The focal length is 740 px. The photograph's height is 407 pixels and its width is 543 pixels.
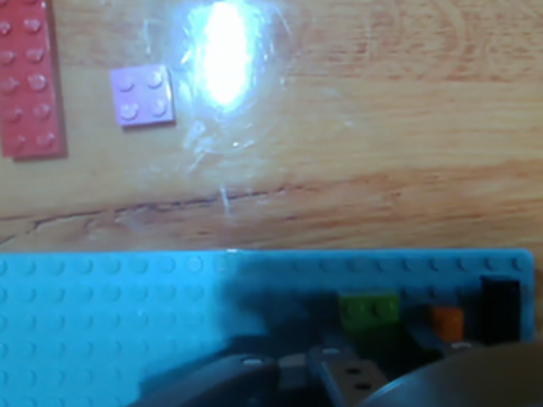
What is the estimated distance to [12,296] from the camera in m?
0.212

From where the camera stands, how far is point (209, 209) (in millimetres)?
218

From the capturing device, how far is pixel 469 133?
0.221m

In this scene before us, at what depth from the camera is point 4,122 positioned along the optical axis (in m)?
0.205

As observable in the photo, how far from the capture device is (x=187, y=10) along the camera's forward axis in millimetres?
215

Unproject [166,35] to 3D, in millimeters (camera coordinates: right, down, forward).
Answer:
(-31, -49, 215)

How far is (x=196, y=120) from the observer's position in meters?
0.216

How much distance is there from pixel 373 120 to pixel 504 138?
39 millimetres

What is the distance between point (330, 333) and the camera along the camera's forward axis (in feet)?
0.704

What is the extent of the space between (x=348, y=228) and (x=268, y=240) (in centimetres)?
2.4

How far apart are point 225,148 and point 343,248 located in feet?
0.151

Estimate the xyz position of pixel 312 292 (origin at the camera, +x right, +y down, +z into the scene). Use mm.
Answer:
(12, 26, 215)

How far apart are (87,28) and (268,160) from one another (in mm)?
65

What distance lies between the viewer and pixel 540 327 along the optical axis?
22.6 cm

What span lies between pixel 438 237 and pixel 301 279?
44mm

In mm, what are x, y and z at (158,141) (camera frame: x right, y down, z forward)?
(-33, -18, 216)

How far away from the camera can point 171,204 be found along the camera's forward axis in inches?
8.55
